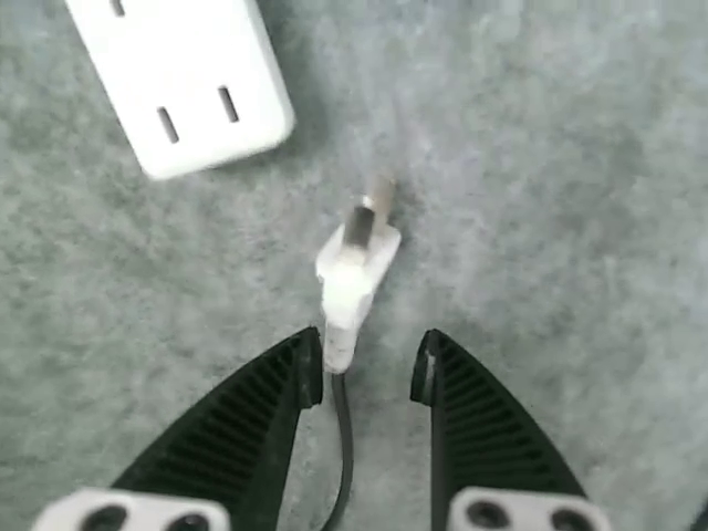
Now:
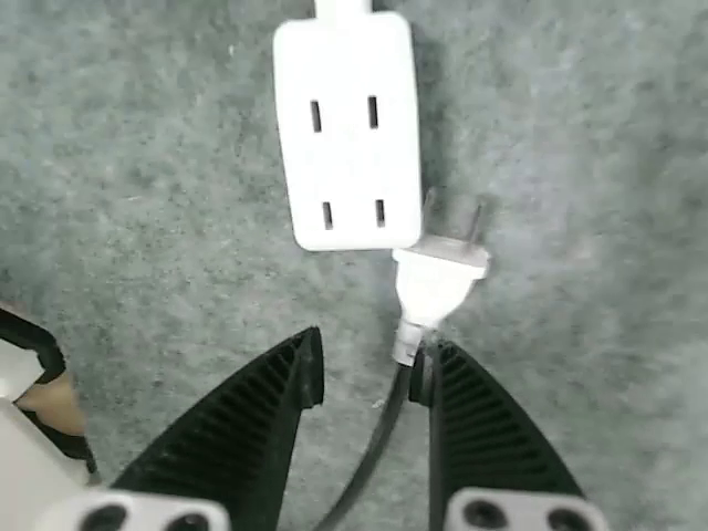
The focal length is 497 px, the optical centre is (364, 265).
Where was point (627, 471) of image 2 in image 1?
[536, 407]
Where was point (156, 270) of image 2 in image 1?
out of view
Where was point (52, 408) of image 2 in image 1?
out of view
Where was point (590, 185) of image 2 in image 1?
[409, 70]
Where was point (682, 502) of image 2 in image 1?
[603, 433]
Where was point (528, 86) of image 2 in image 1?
out of view
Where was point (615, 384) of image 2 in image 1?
[496, 304]
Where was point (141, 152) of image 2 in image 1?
out of view
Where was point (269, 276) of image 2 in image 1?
[76, 242]
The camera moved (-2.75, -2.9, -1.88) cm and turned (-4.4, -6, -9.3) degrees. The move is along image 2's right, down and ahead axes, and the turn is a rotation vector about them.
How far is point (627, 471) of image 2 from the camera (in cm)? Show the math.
Match in image 1: (536, 407)
Lens distortion: small
With the camera's turn undone = (536, 407) rotated by (4.4, 6, 9.3) degrees = (569, 402)
Parallax in y = 402 - 471 = -69 px
Pixels from centre = 402 - 265 = 137 px
Depth = (focal length * move down - pixels from centre * move ahead) / parallax = (497 * (-2.9) - 137 * (-1.88)) / (-69) = (-1441.3 - (-257.56)) / (-69) = -1183.74 / (-69) = 17.2 cm
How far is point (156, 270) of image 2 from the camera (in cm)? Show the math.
Match in image 1: out of view, so can't triangulate
Estimated depth ~ 15.3 cm
